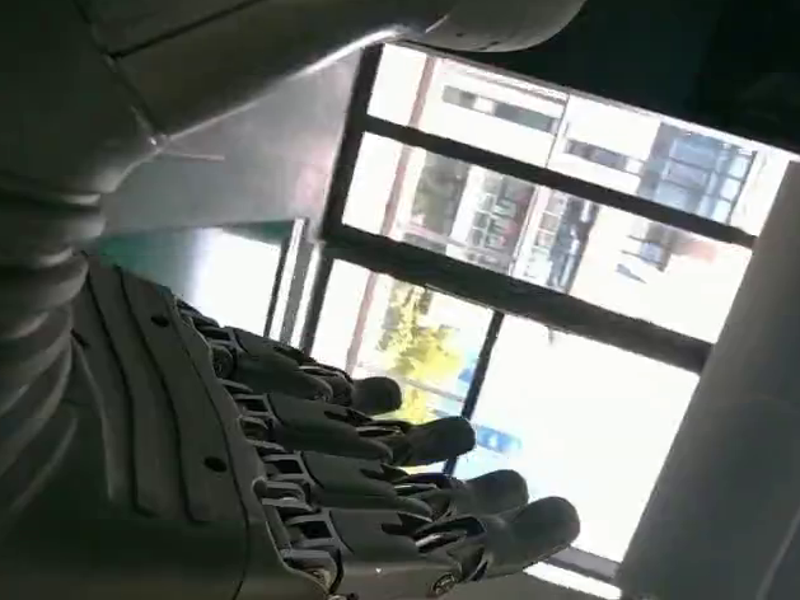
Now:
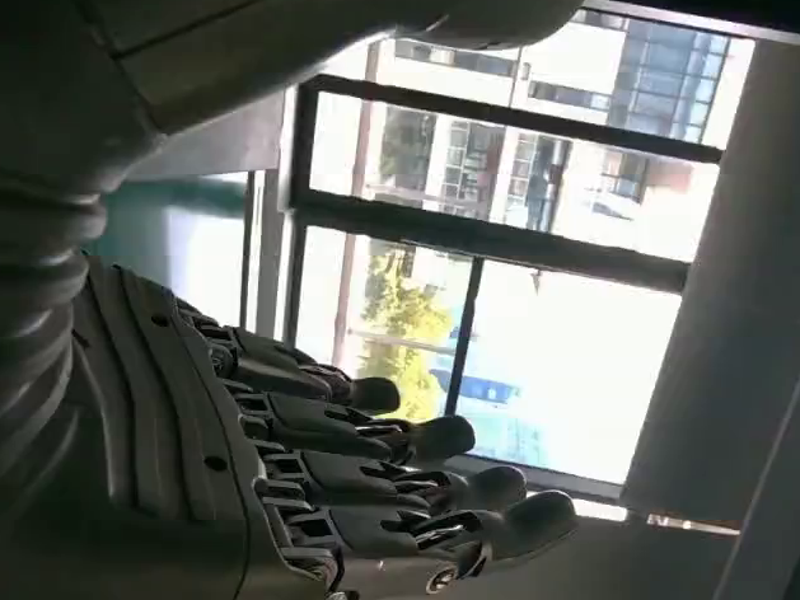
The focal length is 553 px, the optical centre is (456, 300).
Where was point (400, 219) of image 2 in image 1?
[423, 262]
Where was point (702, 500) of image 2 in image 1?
[705, 590]
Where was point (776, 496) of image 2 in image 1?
[779, 593]
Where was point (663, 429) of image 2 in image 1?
[667, 506]
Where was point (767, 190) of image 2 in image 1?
[796, 276]
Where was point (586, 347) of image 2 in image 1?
[597, 412]
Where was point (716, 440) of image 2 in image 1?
[721, 525]
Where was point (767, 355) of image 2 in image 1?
[782, 443]
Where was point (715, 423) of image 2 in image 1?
[721, 508]
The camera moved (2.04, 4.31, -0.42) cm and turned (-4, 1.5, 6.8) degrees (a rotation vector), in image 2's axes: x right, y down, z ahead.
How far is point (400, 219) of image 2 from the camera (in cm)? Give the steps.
Same point in image 1: (423, 262)
Lens distortion: small
With the camera's turn undone = (423, 262) rotated by (4, -1.5, -6.8) degrees = (402, 228)
Shift in y = 228 - 219 = 9 px, too small to triangulate
Depth by eye ≈ 284.1 cm
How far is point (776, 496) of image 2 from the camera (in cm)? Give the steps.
Same point in image 1: (779, 593)
Lens distortion: small
With the camera's turn undone = (779, 593) rotated by (4, -1.5, -6.8) degrees = (779, 504)
Shift in y = 504 - 496 = 8 px, too small to triangulate
Depth by eye ≈ 267.0 cm
